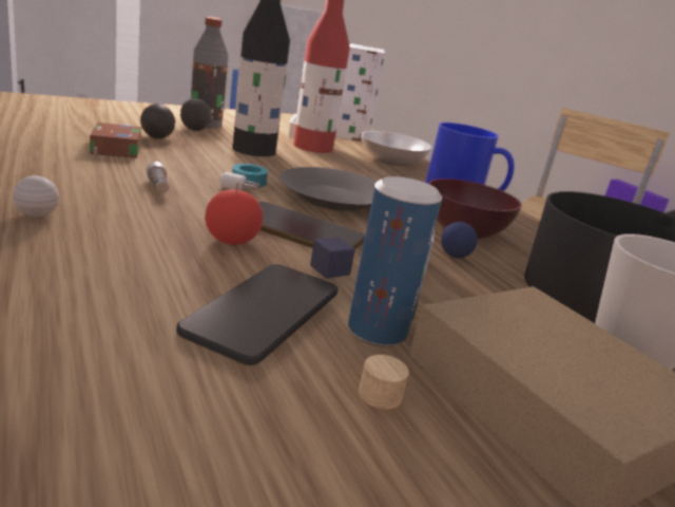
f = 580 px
Operator: Which has the larger depth value, the bottle seen at (211,70) or the bolt seen at (157,176)? Answer in a sentence.
Robot: Between the bolt seen at (157,176) and the bottle seen at (211,70), the one that lies farther from the camera is the bottle.
Operator: Need the camera-distance difference: the surface at (515,251) minus the surface at (282,503). Answer in a sentence.
Robot: Along the optical axis, the surface at (515,251) lies beyond the surface at (282,503) by 428 mm.
Operator: Is the ball seen at (36,196) set back farther from the camera than the surface at (641,357)?
Robot: Yes
Operator: Depth of the surface at (653,318) from the viewer? Answer in a sentence.
Robot: The distance between the camera and the surface at (653,318) comes out to 461 mm.
Operator: How far off is the surface at (380,361) from whoever took this picture? Answer in a sentence.
Robot: From the lens, the surface at (380,361) is about 419 mm away.
Operator: Which one is closer up, the surface at (357,156) or the surface at (281,254)? Answer in a sentence.
Robot: In the comparison between the surface at (357,156) and the surface at (281,254), the closer to the camera is the surface at (281,254).
